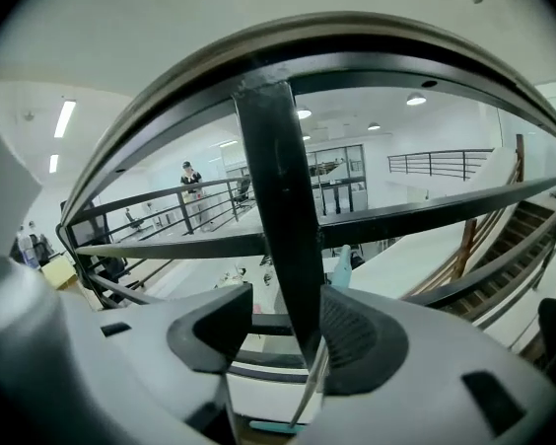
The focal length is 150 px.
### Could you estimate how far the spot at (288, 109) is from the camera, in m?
0.117 m

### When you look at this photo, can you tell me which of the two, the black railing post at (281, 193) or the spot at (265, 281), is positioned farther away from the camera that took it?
The spot at (265, 281)

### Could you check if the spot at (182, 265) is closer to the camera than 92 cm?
No

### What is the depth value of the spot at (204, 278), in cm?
172.3 cm

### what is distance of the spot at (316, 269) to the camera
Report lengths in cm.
16.9 cm

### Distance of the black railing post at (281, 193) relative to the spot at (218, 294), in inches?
4.1 in

